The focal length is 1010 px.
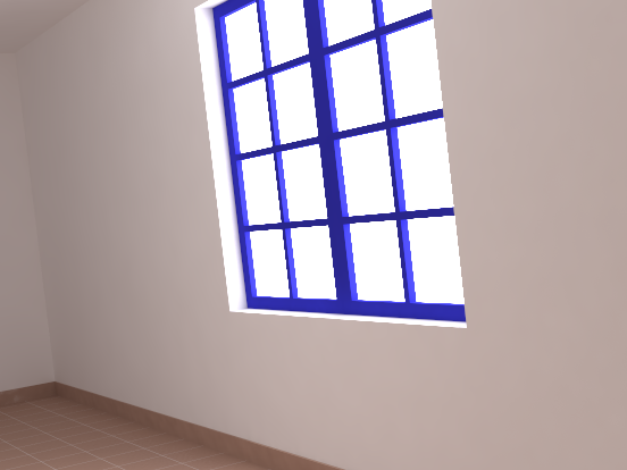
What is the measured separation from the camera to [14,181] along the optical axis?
7214 millimetres

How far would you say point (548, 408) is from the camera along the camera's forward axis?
9.86 ft

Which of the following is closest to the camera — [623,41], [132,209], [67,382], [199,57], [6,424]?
[623,41]

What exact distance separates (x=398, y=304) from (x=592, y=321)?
105 centimetres

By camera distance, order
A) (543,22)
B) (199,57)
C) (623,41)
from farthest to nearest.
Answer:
1. (199,57)
2. (543,22)
3. (623,41)

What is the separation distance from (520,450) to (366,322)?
856mm

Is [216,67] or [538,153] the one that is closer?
[538,153]

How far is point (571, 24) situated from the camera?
9.05 feet

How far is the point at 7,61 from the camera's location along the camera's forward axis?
7217 millimetres

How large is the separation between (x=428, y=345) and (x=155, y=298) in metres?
2.41

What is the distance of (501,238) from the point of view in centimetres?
309

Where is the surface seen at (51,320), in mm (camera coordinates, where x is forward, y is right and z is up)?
(7220, -1885, -617)

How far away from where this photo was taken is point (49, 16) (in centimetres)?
616

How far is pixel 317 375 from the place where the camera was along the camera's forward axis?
412cm

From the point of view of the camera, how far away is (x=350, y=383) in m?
3.92

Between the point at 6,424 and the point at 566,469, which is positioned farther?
the point at 6,424

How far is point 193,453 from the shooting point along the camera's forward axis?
5.01 m

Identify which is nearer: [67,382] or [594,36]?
[594,36]

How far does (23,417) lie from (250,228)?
2751mm

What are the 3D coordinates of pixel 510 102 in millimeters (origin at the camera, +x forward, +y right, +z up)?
(2995, 583, 392)

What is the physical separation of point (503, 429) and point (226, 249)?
6.36 feet

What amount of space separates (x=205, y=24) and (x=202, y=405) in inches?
75.1

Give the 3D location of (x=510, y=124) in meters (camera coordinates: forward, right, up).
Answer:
(3.00, 0.59, 0.33)
